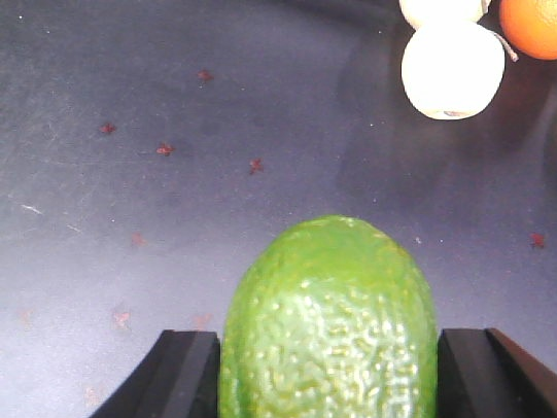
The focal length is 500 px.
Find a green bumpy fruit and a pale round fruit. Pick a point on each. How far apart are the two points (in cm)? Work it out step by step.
Green bumpy fruit: at (327, 364), depth ≈ 9.4 cm
Pale round fruit: at (454, 61), depth ≈ 39.5 cm
Difference across the image ≈ 18.5 cm
Depth difference = 39.5 - 9.4 = 30.1 cm
Straight-line distance = sqrt(difference across the image^2 + depth difference^2) = sqrt(18.5^2 + 30.1^2) = 35.3 cm
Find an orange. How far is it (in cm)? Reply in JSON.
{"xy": [550, 30], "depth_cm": 43.3}
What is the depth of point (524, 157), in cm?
45.5
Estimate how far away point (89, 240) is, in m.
0.37
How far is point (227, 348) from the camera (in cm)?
10.6
